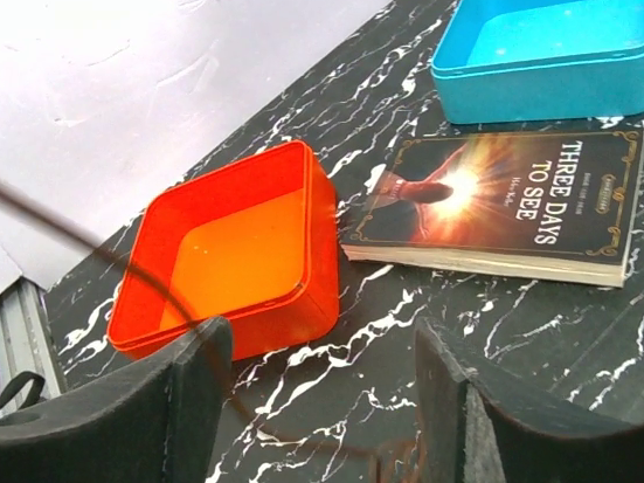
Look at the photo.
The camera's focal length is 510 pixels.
**Question:** Suppose the book gets bumped leftward in the photo. Does that move it toward the centre?
**Answer:** yes

**Question:** If the image is split into two equal columns numbered 0 and 1 from the right, which holds the book, column 0 or column 1?
**Answer:** column 0

